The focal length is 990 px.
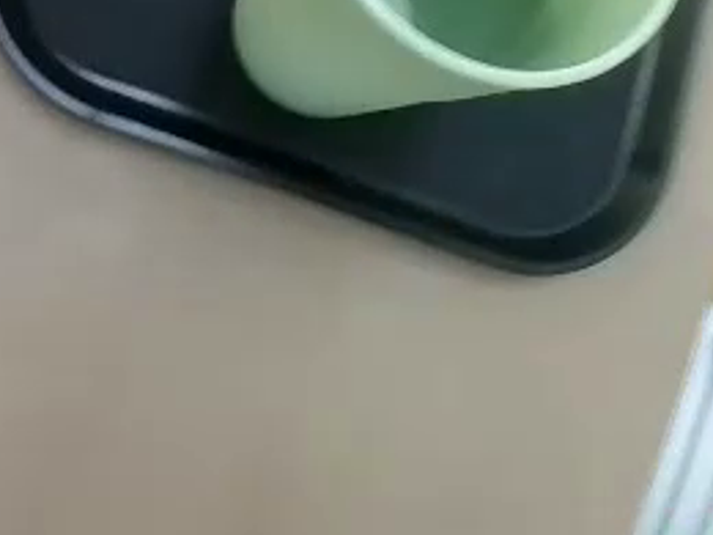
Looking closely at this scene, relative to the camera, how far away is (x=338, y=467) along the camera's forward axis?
35.0 centimetres

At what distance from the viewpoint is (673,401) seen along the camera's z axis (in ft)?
1.265

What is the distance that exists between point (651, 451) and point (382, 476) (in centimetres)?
11.3

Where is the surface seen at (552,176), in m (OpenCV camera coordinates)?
(0.074, -0.033, 0.366)

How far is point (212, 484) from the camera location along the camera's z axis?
337 millimetres

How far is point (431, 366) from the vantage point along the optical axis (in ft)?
1.178

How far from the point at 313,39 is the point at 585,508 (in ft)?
0.762

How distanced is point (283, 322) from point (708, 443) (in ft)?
1.119

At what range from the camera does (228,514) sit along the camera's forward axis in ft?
1.111

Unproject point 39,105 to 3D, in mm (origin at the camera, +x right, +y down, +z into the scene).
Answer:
(-104, -54, 314)

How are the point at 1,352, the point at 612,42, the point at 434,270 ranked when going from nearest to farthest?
the point at 612,42
the point at 1,352
the point at 434,270

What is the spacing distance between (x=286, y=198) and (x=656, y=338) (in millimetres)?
158

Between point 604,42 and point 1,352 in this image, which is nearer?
point 604,42

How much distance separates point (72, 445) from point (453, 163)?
0.166m

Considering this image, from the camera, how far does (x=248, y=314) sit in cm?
33.8

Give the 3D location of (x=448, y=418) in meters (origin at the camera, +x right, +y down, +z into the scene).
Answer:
(0.034, 0.055, 0.361)

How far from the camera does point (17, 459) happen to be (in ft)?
1.038

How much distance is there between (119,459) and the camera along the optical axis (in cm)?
32.7

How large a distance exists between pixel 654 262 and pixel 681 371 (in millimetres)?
46

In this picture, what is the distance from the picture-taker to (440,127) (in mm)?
352

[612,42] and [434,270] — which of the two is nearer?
[612,42]

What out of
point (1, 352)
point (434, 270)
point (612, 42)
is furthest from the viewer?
point (434, 270)
